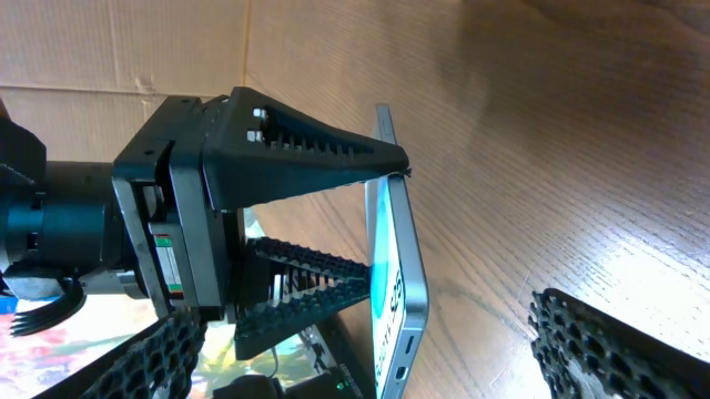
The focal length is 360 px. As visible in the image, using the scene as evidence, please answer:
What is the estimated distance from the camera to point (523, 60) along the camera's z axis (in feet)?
0.72

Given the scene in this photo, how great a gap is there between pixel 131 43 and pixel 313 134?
2.014 feet

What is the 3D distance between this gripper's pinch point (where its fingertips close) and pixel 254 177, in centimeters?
5.5

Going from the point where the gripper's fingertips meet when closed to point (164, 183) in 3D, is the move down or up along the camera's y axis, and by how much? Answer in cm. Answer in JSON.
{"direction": "up", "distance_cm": 3.9}

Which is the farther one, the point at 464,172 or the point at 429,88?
the point at 429,88

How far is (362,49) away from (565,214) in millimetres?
250

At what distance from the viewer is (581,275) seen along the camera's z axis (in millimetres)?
203

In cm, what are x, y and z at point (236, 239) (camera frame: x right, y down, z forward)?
(-5.7, 2.1, 17.8)

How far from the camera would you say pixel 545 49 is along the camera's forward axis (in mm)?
209

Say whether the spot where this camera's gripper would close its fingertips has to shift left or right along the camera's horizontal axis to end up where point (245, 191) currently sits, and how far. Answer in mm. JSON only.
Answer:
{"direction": "left", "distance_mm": 33}

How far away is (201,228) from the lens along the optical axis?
11.3 cm

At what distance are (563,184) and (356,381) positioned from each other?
31.2 cm

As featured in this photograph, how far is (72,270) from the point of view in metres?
0.13

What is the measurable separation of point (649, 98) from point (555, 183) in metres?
0.06

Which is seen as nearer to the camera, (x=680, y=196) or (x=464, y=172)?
(x=680, y=196)

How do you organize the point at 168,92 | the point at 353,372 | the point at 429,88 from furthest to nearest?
the point at 168,92 > the point at 353,372 > the point at 429,88

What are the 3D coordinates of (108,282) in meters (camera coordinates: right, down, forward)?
(-0.090, 0.031, 0.132)

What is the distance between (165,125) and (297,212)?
41.6cm

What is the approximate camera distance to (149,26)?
593mm

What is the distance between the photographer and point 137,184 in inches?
4.16

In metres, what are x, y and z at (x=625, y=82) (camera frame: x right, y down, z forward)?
(0.136, -0.057, 0.177)

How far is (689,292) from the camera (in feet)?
0.54

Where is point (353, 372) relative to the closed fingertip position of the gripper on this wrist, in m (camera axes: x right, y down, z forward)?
(0.002, 0.166, 0.316)

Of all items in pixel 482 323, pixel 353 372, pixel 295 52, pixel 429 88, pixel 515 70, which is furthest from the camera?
pixel 295 52

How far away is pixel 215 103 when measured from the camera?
141mm

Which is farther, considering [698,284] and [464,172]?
[464,172]

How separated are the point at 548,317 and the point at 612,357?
0.02 metres
